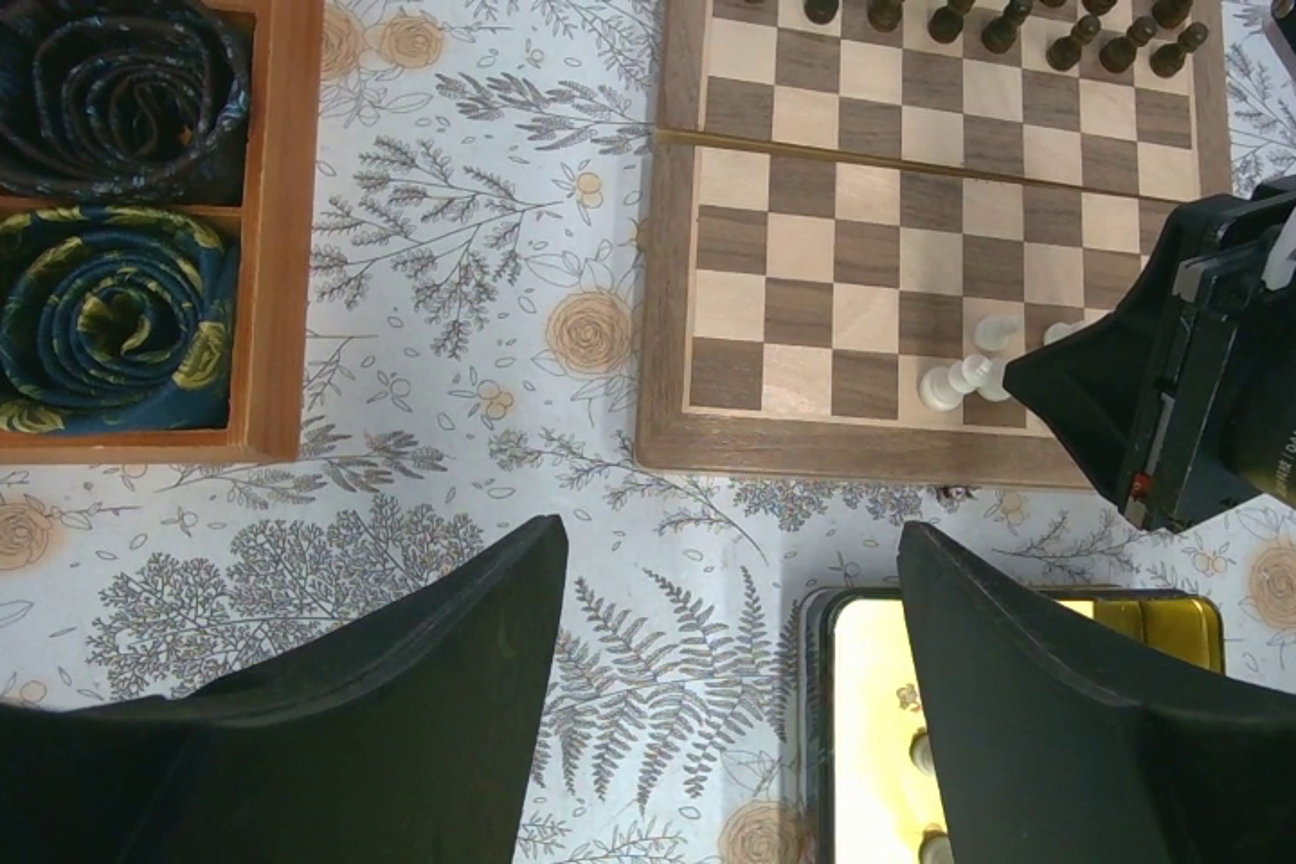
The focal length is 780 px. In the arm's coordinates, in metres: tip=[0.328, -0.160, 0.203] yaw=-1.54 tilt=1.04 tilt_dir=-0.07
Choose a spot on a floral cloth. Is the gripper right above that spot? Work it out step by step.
Floral cloth: pixel (105, 278)
Spot straight below the gripper: (664, 553)
Offset right in the image ≈ -0.212 m
Offset up in the image ≈ 0.100 m
Image right, in the arm's axes = (cos(yaw), sin(yaw)) = (cos(-1.54), sin(-1.54)) = (0.031, -1.000)
Image up, in the arm's axes = (-sin(yaw), cos(yaw)) = (1.000, 0.031)
Move = offset right × image right + offset up × image up = -0.212 × (0.031, -1.000) + 0.100 × (1.000, 0.031) = (0.093, 0.215) m
Target = tip + move = (0.328, -0.160) + (0.093, 0.215) = (0.421, 0.055) m
Distance to move = √(0.093² + 0.215²) = 0.234 m
Lined up (within 0.02 m)? 0.234 ≥ 0.02, so no
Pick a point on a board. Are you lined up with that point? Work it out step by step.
Board: pixel (852, 90)
Spot straight below the gripper: (664, 553)
Offset right in the image ≈ 0.082 m
Offset up in the image ≈ 0.213 m
Image right, in the arm's axes = (cos(yaw), sin(yaw)) = (cos(-1.54), sin(-1.54)) = (0.031, -1.000)
Image up, in the arm's axes = (-sin(yaw), cos(yaw)) = (1.000, 0.031)
Move = offset right × image right + offset up × image up = 0.082 × (0.031, -1.000) + 0.213 × (1.000, 0.031) = (0.216, -0.075) m
Target = tip + move = (0.328, -0.160) + (0.216, -0.075) = (0.544, -0.235) m
Distance to move = √(0.216² + (-0.075)²) = 0.229 m
Lined up (within 0.02 m)? 0.229 ≥ 0.02, so no
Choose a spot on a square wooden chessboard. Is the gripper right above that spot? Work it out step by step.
Square wooden chessboard: pixel (836, 252)
Spot straight below the gripper: (664, 553)
Offset right in the image ≈ 0.073 m
Offset up in the image ≈ 0.133 m
Image right, in the arm's axes = (cos(yaw), sin(yaw)) = (cos(-1.54), sin(-1.54)) = (0.031, -1.000)
Image up, in the arm's axes = (-sin(yaw), cos(yaw)) = (1.000, 0.031)
Move = offset right × image right + offset up × image up = 0.073 × (0.031, -1.000) + 0.133 × (1.000, 0.031) = (0.135, -0.069) m
Target = tip + move = (0.328, -0.160) + (0.135, -0.069) = (0.463, -0.229) m
Distance to move = √(0.135² + (-0.069)²) = 0.152 m
Lined up (within 0.02 m)? 0.152 ≥ 0.02, so no
